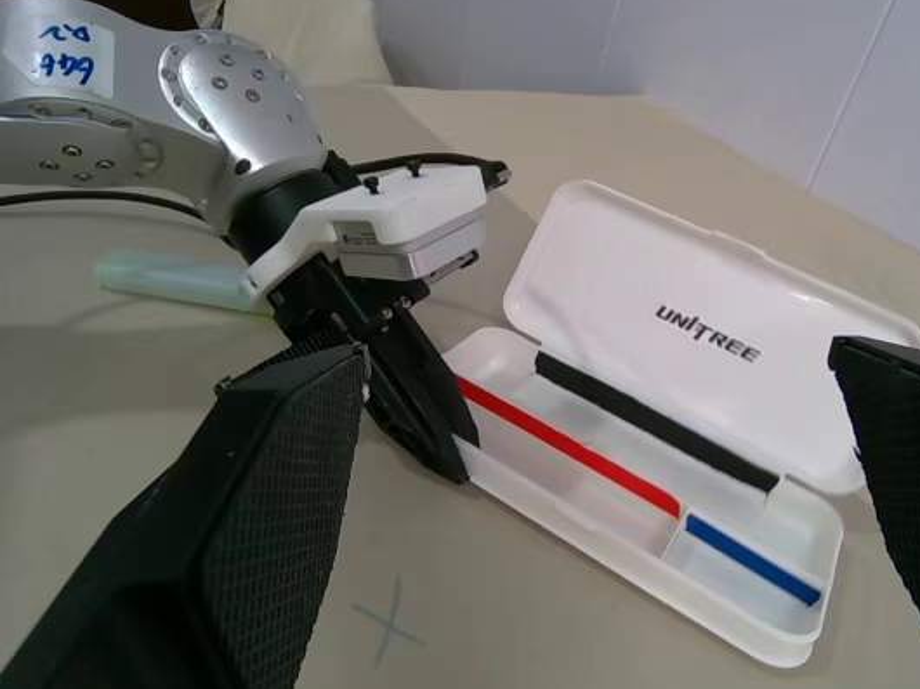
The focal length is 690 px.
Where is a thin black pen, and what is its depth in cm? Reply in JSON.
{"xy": [651, 422], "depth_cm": 33.6}
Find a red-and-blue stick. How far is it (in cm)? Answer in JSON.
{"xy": [575, 448], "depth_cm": 30.3}
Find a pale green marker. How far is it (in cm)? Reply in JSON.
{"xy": [164, 275], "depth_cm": 33.9}
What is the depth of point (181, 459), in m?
0.067
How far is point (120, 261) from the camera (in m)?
0.338
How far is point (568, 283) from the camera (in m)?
0.355
